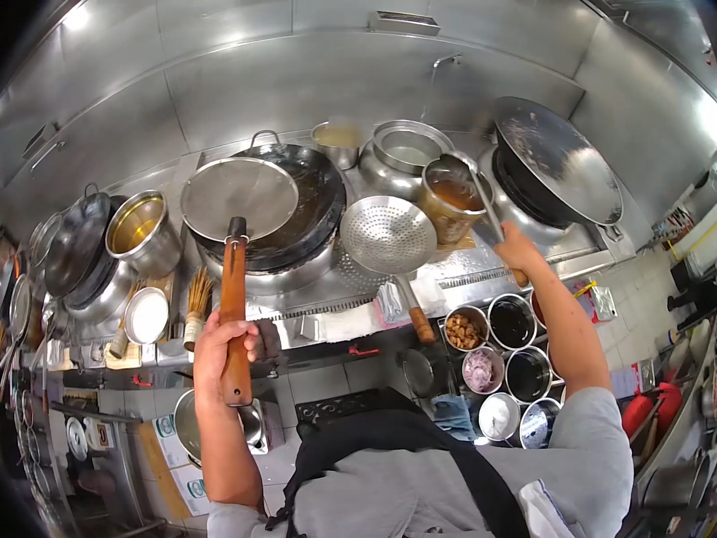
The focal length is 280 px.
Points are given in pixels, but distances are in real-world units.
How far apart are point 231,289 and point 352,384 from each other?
113.8 centimetres

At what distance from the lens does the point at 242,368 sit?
0.337 m

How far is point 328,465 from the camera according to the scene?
28.7 cm

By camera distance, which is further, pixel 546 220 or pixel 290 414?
pixel 290 414

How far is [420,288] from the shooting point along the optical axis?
0.685m

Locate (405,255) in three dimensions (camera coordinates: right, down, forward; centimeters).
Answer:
(13.8, -4.0, 81.3)

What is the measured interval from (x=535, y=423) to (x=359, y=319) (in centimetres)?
56.6

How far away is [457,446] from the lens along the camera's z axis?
27.1 centimetres

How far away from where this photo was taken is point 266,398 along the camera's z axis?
4.219ft

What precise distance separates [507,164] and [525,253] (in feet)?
2.400

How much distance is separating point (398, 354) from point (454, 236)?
32.42 inches

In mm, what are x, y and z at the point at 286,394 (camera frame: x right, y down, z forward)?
(-390, 658, 1315)

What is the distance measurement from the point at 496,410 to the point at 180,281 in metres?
1.018

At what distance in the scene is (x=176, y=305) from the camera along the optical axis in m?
0.735

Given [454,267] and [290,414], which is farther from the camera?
[290,414]

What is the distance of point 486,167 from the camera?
103.6cm

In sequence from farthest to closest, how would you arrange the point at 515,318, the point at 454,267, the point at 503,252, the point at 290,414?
the point at 290,414, the point at 454,267, the point at 515,318, the point at 503,252

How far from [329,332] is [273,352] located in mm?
153

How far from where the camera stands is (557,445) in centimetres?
20.6

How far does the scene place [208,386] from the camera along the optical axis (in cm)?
31.3

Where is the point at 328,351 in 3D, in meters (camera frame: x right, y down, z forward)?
(-0.141, 0.373, 1.215)

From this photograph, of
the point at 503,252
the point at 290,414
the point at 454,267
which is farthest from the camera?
the point at 290,414

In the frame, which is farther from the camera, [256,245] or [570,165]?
[570,165]
